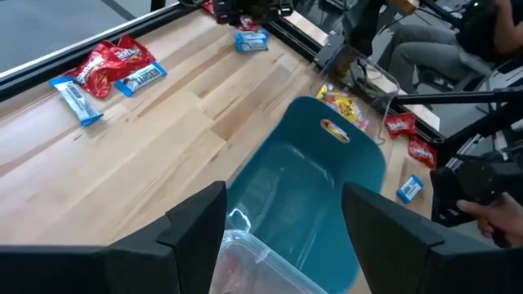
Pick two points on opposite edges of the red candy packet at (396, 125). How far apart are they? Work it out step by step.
Real size ≈ 7.4 cm
Endpoints: (386, 127), (414, 123)
Size in the image = √((414 - 386)² + (127 - 123)²) = 28 px
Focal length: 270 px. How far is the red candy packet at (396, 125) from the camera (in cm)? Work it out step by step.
Depth = focal length × real size / size in the image = 270 × 7.4 / 28 = 71.4 cm
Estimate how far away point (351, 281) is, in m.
0.296
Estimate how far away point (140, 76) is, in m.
0.472
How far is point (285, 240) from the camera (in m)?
0.424
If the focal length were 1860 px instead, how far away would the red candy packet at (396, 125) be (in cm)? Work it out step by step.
Depth = focal length × real size / size in the image = 1860 × 7.4 / 28 = 491.6 cm
